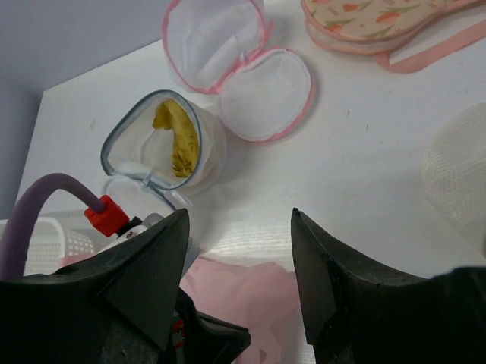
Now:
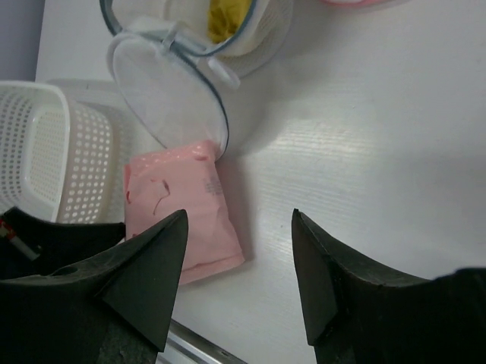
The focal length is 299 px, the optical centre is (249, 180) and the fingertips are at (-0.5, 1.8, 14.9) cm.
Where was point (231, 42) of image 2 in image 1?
[188, 181]
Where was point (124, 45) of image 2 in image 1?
[115, 182]
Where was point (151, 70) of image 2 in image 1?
[135, 198]
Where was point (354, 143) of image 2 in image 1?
[280, 227]
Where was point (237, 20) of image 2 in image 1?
[190, 160]
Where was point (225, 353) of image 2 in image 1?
out of view
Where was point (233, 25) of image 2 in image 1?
[188, 162]
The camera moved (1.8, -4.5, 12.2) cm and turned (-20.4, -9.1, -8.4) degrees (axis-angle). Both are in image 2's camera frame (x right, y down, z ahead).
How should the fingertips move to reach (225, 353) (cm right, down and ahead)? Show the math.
In image 1: out of view, so can't triangulate
Depth ≈ 34.3 cm
Right of the camera ≈ -2.8 cm
Down from the camera ≈ 20.1 cm
Offset = (right, down, depth) - fingertips = (-2.8, 20.1, 34.3) - (-0.5, 1.8, 14.9) = (-2.3, 18.3, 19.4) cm
Would closing now pinch that exact spot? no
